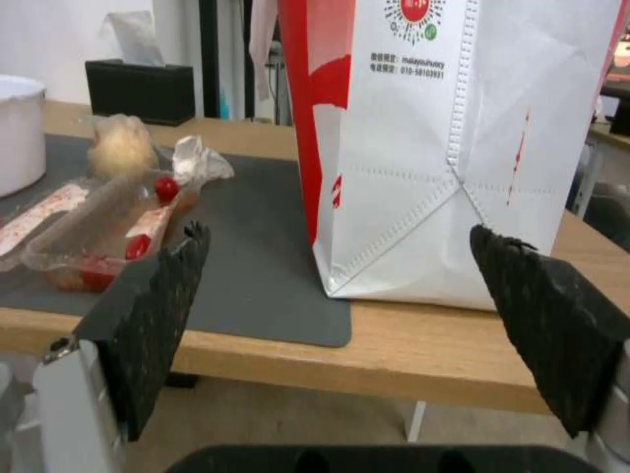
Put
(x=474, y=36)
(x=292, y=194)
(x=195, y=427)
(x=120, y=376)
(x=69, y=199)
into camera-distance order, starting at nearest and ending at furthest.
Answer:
(x=120, y=376), (x=474, y=36), (x=69, y=199), (x=292, y=194), (x=195, y=427)

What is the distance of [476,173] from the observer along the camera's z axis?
265mm

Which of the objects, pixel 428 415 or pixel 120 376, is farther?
pixel 428 415

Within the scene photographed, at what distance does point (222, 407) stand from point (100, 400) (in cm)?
116.5

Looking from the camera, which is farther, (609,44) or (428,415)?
(428,415)

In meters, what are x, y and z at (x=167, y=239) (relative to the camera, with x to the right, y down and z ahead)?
(-0.172, 0.002, 0.367)

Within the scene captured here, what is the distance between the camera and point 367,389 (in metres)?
0.259

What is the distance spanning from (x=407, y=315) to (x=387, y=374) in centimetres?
6.2

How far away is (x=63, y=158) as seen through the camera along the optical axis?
1.762ft

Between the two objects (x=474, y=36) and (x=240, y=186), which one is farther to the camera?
(x=240, y=186)

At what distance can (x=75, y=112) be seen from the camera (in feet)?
2.594

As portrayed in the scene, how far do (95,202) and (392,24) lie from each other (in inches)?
13.36

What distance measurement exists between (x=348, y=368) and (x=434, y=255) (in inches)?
4.29

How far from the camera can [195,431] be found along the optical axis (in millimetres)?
1047

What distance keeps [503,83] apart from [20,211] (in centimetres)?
52.1

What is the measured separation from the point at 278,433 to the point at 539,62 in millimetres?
1062

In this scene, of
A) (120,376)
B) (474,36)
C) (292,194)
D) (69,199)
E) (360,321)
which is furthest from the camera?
(292,194)

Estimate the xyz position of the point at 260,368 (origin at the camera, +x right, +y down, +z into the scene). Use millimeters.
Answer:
(-45, 81, 259)

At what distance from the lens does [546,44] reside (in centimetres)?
23.4

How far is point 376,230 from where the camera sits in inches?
11.21

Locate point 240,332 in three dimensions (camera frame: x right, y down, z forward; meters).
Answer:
(-0.064, 0.060, 0.269)

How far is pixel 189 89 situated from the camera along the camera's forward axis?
0.817m

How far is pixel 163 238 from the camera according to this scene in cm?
36.8
